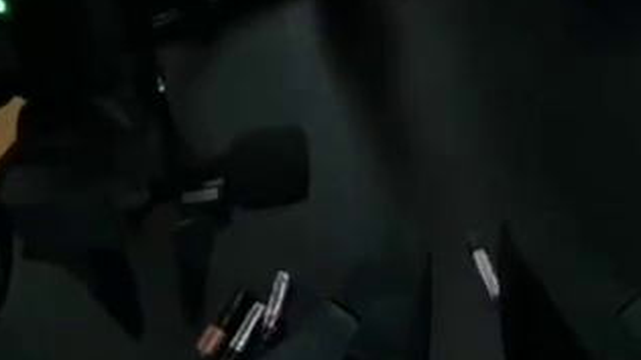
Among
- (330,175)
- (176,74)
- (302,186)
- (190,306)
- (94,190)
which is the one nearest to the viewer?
(94,190)

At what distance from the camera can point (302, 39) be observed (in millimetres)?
615

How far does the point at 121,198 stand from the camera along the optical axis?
280 mm

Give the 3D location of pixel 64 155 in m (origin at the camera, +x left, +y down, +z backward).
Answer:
(0.107, -0.011, -0.290)

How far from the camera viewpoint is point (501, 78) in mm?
489

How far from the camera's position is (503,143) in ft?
1.48

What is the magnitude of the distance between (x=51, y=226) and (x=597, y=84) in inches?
14.14

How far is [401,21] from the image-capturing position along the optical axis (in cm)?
57.8

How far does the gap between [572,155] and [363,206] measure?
5.70 inches

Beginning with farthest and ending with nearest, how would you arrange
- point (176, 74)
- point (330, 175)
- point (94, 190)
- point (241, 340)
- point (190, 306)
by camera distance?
point (176, 74) → point (330, 175) → point (241, 340) → point (190, 306) → point (94, 190)

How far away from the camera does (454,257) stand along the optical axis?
0.41 meters

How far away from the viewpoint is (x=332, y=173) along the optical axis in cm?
49.1

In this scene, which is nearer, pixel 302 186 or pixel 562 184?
pixel 302 186

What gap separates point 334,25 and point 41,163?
373 millimetres

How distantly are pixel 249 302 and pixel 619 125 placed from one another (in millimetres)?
270

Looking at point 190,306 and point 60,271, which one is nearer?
point 190,306

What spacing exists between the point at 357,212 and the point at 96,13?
0.22 m

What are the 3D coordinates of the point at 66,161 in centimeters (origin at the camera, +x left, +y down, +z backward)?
(10.5, -0.8, -28.8)

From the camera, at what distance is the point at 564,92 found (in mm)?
457

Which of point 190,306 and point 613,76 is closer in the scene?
point 190,306

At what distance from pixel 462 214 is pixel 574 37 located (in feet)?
0.59

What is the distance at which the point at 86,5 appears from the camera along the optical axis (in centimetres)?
30.2

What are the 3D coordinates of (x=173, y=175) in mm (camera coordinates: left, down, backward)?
(69, -2, -326)
